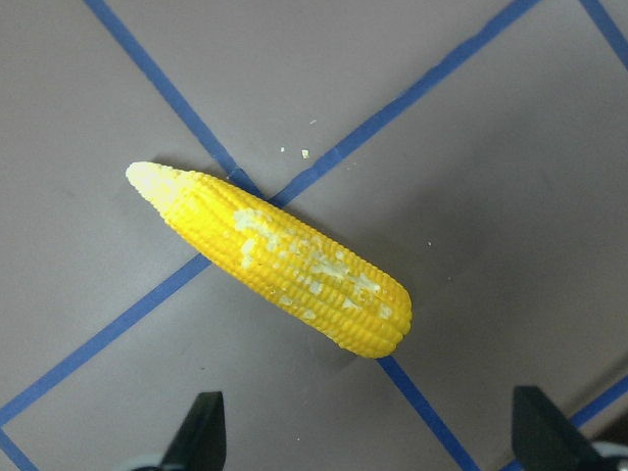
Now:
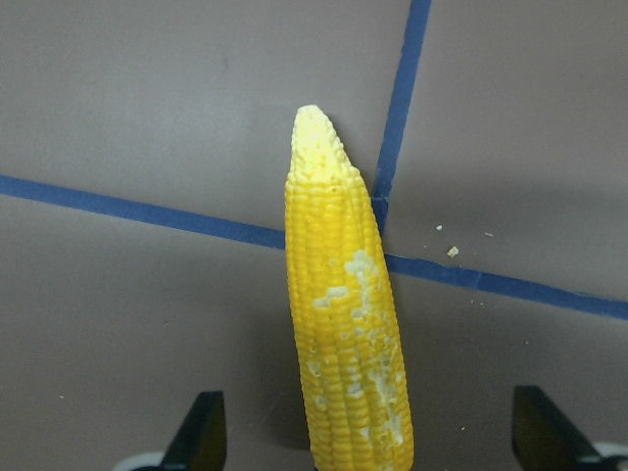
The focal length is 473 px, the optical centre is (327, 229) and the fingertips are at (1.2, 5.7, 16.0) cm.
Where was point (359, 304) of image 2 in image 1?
[267, 240]
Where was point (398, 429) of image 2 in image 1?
[370, 282]
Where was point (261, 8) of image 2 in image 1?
[56, 141]
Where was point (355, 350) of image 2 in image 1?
[291, 266]
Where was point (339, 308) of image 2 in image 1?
[257, 253]
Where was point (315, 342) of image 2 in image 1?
[269, 286]
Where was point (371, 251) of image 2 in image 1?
[245, 205]
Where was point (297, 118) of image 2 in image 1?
[130, 180]
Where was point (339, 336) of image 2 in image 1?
[274, 268]
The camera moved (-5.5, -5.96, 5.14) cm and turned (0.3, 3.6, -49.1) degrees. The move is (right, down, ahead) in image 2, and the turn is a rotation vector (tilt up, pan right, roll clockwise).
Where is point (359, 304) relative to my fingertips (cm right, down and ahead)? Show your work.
In image 1: (267, 240)
Lens distortion: small
With the camera's turn undone = (267, 240) rotated by (-0.3, -3.6, 49.1) degrees = (252, 181)
Parallax in y = 181 − 304 = -123 px
Pixels from centre = 181 − 229 = -48 px
Depth = (focal length × move down − pixels from centre × move ahead) / parallax = (473 × (-5.96) − (-48) × 5.14) / (-123) = (-2819.08 − (-246.72)) / (-123) = -2572.36 / (-123) = 20.9 cm
Right of the camera = (x − centre x) × depth / focal length = (359 − 327) × 20.9 / 473 = 1.4 cm
Down from the camera = (y − centre y) × depth / focal length = (304 − 229) × 20.9 / 473 = 3.3 cm
Offset = (right, down, depth) − fingertips = (1.4, 3.3, 20.9) − (1.2, 5.7, 16.0) = (0.2, -2.4, 4.9) cm
Between the fingers? no
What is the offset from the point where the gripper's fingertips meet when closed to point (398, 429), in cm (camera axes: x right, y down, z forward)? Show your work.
In image 1: (370, 282)
Lens distortion: small
With the camera's turn undone = (370, 282) rotated by (-0.3, -3.6, 49.1) degrees = (288, 286)
Parallax in y = 286 − 429 = -143 px
Pixels from centre = 286 − 229 = 57 px
Depth = (focal length × move down − pixels from centre × move ahead) / parallax = (473 × (-5.96) − 57 × 5.14) / (-143) = (-2819.08 − 292.98) / (-143) = -3112.06 / (-143) = 21.8 cm
Right of the camera = (x − centre x) × depth / focal length = (398 − 327) × 21.8 / 473 = 3.3 cm
Down from the camera = (y − centre y) × depth / focal length = (429 − 229) × 21.8 / 473 = 9.2 cm
Offset = (right, down, depth) − fingertips = (3.3, 9.2, 21.8) − (1.2, 5.7, 16.0) = (2.1, 3.5, 5.8) cm
Between the fingers? no
